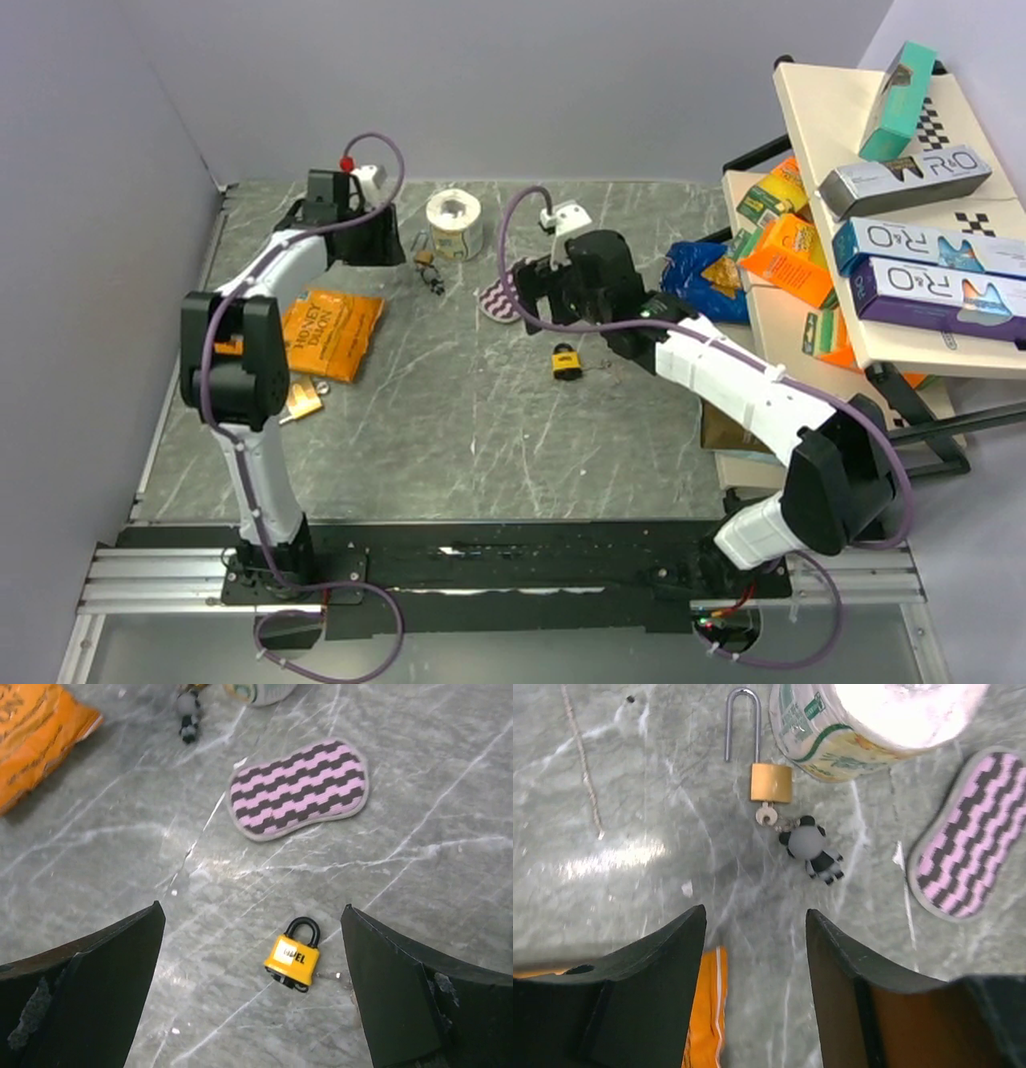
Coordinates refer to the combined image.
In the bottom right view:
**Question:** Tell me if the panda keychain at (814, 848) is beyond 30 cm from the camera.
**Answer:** Nope

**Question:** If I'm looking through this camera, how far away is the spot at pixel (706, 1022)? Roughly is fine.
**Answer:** 22 cm

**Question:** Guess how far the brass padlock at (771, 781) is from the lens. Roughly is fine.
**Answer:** 22 cm

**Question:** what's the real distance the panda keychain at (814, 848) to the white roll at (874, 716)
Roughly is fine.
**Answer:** 10 cm

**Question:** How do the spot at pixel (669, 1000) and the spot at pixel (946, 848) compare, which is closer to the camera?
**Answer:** The spot at pixel (669, 1000)

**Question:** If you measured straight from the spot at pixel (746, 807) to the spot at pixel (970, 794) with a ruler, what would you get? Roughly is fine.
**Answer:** 19 cm

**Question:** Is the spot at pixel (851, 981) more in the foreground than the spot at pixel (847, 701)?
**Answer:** Yep

